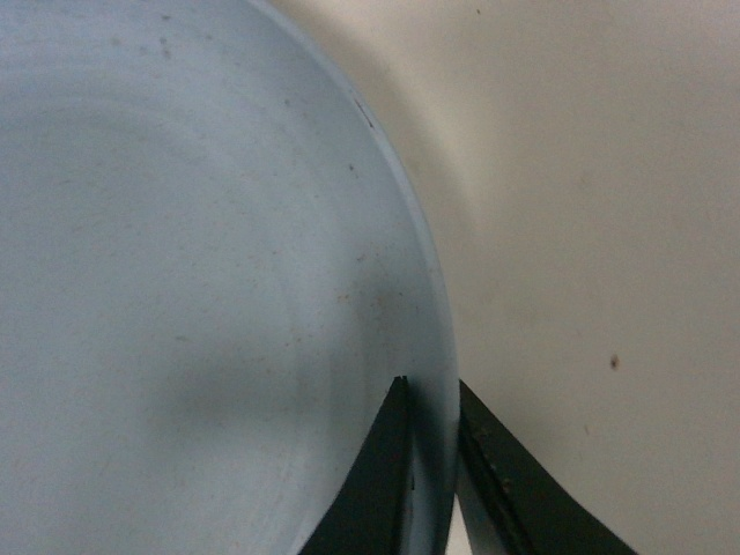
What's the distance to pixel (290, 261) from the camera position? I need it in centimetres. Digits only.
11.3

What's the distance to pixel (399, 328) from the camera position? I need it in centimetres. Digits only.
10.4

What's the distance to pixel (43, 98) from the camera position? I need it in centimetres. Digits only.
12.4

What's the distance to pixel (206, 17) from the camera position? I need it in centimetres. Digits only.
11.0

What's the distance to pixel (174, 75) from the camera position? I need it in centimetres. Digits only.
11.8

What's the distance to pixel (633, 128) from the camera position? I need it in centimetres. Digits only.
11.9

